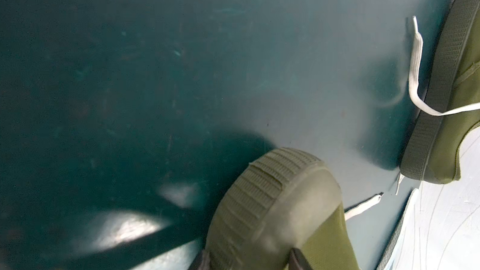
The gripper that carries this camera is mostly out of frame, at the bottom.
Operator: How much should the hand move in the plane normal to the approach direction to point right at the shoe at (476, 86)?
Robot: The alignment correction needed for the shoe at (476, 86) in the gripper's frame is 26.9cm right and 4.3cm up.
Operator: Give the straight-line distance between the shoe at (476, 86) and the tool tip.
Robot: The distance separating the shoe at (476, 86) from the fingertips is 32.6cm.
